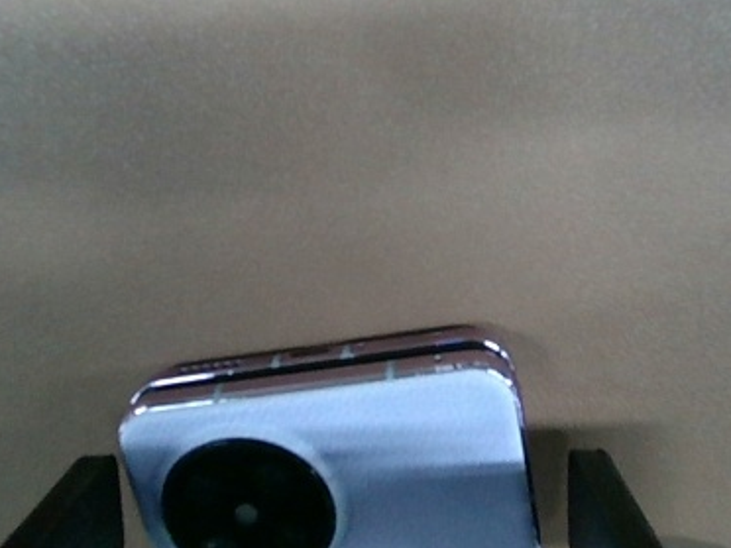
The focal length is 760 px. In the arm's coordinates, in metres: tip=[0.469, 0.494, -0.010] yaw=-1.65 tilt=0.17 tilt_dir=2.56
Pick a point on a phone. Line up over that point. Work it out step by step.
Phone: pixel (337, 501)
Where the gripper would land: (345, 466)
Gap right in the picture ~ 0.002 m
Gap up in the picture ~ 0.011 m (measured in the arm's xy plane; from this camera angle, the point appears below the landing spot)
Picture right, in the arm's axes = (cos(yaw), sin(yaw)) = (cos(-1.65), sin(-1.65)) = (-0.079, -0.997)
Picture up, in the arm's axes = (-sin(yaw), cos(yaw)) = (0.997, -0.079)
Move = gap right * picture right + gap up * picture up = 0.002 * (-0.079, -0.997) + 0.011 * (0.997, -0.079) = (0.011, -0.003) m
Target = tip + move = (0.469, 0.494) + (0.011, -0.003) = (0.480, 0.491) m
Length of the move = sqrt(0.011**2 + (-0.003)**2) = 0.011 m
Lined up already (within 0.02 m)? 0.011 < 0.02, so yes
